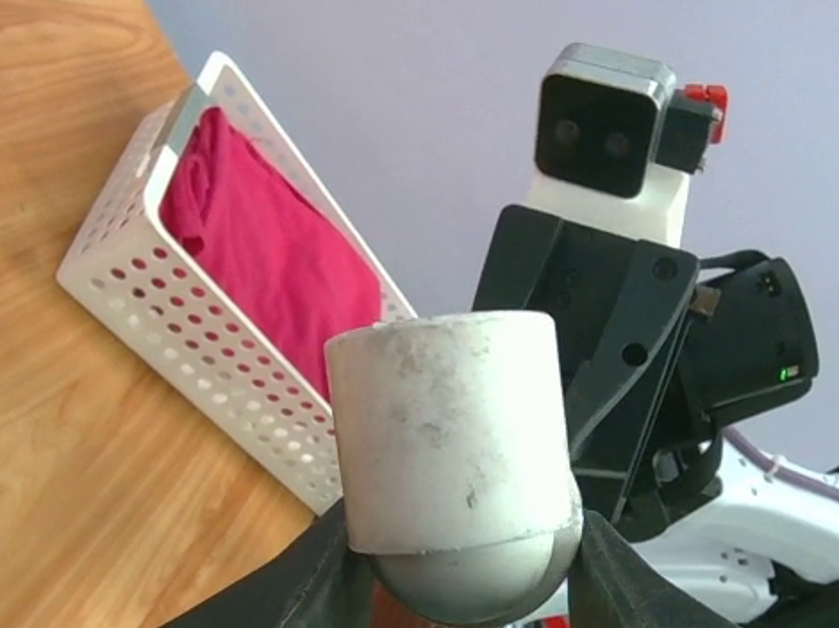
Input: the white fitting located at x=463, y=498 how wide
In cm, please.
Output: 3.4
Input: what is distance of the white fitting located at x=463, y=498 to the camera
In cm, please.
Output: 10.9
